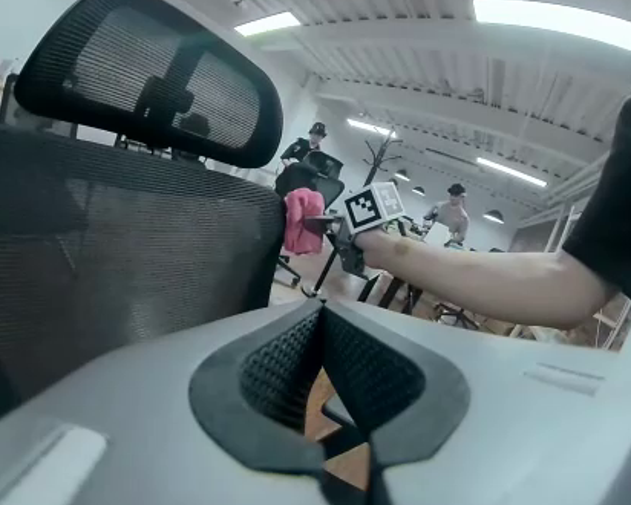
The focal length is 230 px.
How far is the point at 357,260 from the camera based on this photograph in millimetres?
406

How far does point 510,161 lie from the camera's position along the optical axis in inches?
124.04

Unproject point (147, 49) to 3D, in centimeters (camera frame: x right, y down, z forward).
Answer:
(-17.9, -19.6, 14.8)

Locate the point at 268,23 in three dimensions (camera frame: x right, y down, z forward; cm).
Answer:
(-54.3, -244.6, 171.3)

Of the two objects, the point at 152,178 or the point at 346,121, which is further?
the point at 346,121

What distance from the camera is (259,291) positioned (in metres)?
0.43

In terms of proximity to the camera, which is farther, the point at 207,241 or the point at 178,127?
the point at 207,241

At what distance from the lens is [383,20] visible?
1.66 m

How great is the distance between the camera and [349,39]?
77.40 inches

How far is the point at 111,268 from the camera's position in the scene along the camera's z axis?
21.6cm

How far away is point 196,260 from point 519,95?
3597 millimetres

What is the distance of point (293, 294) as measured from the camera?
6.902ft

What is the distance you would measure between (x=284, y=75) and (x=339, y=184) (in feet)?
10.80

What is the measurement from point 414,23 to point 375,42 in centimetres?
49.2

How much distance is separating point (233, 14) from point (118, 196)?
413.0 cm

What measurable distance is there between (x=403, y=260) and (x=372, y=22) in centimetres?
295.6

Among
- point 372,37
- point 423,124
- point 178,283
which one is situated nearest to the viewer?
point 178,283

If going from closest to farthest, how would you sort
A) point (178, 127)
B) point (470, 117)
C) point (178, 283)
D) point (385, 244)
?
point (178, 127)
point (178, 283)
point (385, 244)
point (470, 117)

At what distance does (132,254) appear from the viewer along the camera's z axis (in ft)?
0.77

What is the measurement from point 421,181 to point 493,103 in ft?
7.32

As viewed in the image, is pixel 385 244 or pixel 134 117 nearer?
pixel 134 117

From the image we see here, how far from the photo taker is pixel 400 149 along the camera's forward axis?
456.8 cm

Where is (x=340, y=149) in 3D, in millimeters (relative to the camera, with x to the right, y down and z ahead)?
(527, -2111, 4412)
